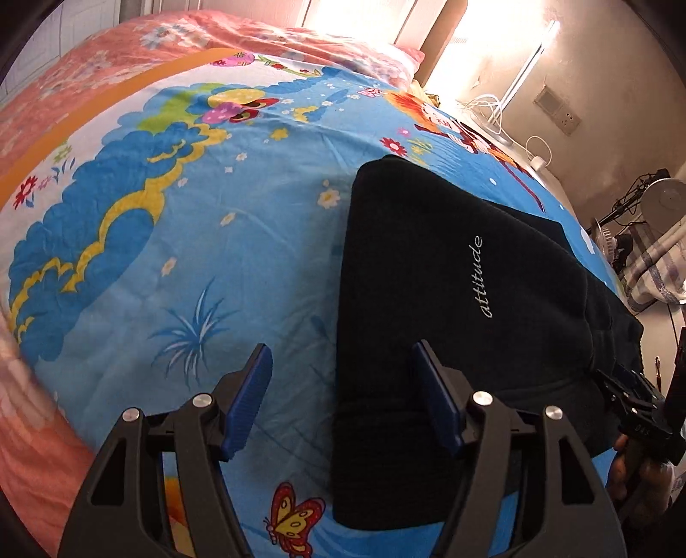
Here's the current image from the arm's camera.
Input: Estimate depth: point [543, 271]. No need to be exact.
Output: 7 inches.
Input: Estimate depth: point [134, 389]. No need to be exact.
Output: 4 inches.
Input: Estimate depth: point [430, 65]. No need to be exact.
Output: 22 inches.
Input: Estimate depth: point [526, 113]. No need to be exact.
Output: 22 inches.
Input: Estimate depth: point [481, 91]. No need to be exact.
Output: 23 inches.
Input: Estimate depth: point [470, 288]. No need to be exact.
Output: 6 inches.
